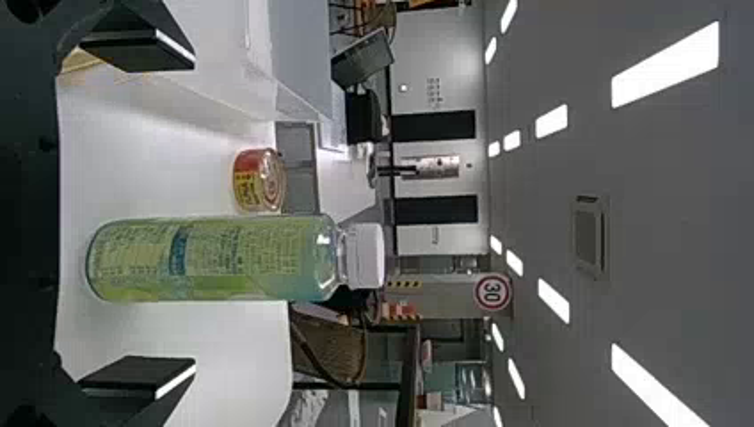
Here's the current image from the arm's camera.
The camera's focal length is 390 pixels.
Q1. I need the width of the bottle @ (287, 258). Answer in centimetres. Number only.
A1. 4.8

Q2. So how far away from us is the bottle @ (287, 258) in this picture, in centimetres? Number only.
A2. 22.0

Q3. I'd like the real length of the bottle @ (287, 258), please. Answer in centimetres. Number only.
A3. 18.1

